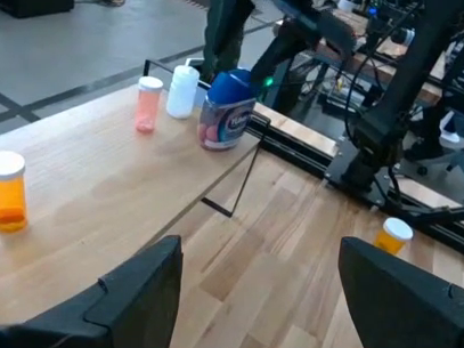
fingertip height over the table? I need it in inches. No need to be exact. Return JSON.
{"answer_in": 13}

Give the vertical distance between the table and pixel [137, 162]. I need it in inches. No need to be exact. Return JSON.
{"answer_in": 6}

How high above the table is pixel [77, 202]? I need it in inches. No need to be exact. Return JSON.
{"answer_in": 6}

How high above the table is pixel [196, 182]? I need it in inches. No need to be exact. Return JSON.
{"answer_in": 6}

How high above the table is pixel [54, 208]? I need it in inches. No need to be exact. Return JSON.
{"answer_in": 6}

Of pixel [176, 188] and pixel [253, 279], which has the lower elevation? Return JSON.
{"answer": "pixel [253, 279]"}

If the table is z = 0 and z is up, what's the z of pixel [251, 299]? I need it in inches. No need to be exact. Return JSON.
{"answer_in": 0}

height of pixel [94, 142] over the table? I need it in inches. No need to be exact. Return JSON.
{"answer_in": 6}

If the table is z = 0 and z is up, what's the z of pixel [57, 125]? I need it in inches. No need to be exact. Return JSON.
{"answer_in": 6}

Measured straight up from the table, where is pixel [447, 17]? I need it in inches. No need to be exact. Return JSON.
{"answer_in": 13}

